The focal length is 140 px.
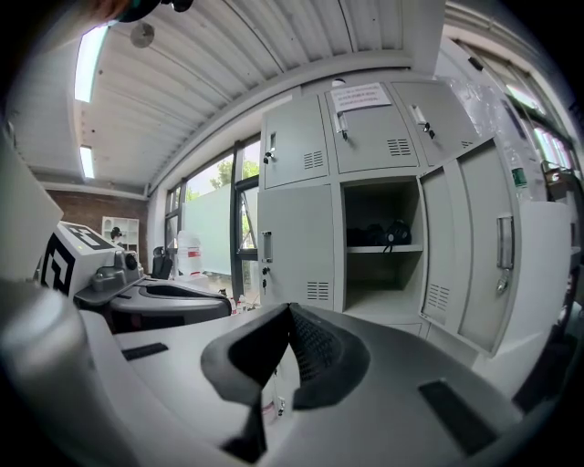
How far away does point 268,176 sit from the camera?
1.742 ft

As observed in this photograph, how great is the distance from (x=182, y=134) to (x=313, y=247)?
268.8cm

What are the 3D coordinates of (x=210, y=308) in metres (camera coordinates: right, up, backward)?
(-0.070, -0.064, -0.100)

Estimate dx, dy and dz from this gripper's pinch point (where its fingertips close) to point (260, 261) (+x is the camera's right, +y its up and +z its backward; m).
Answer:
(-0.103, -0.041, -0.362)

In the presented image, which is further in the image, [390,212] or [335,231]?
[390,212]

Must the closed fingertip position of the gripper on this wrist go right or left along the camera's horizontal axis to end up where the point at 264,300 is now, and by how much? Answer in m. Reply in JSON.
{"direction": "left", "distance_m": 0.093}

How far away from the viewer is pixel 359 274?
73.5 cm

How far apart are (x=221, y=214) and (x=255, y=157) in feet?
2.891

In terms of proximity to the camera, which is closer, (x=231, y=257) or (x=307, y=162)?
(x=307, y=162)

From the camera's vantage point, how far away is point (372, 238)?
436 mm

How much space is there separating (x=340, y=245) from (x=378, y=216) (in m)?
0.462

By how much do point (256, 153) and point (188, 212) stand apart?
1704mm

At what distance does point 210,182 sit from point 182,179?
3.576 feet

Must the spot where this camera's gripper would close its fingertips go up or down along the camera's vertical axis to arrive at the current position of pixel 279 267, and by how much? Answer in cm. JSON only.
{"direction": "down", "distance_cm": 5.9}

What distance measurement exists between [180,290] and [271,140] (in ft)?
2.061

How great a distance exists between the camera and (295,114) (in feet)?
1.597

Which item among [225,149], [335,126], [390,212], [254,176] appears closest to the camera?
[335,126]

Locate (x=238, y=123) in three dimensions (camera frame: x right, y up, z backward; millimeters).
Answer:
(-647, 1341, -1339)

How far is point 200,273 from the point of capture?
1.290m

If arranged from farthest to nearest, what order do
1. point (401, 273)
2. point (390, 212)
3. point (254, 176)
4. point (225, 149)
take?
point (225, 149) → point (254, 176) → point (390, 212) → point (401, 273)

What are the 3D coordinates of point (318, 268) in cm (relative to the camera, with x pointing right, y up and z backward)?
(8.4, -10.8, -42.4)

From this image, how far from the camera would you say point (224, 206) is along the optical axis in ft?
5.652

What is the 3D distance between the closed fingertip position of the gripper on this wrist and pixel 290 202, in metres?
0.382

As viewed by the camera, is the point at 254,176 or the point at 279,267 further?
the point at 254,176

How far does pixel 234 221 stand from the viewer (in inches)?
61.90

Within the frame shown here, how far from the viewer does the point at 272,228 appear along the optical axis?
0.465 metres

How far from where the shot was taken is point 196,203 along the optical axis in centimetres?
205.4
